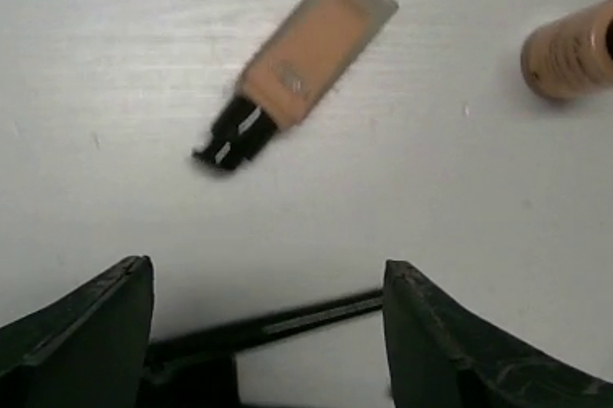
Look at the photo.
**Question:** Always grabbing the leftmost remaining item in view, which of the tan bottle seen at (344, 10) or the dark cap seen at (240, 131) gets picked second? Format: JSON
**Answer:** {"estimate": "the tan bottle"}

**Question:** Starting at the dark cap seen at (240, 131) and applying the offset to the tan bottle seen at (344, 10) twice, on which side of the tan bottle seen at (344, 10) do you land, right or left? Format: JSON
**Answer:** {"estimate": "right"}

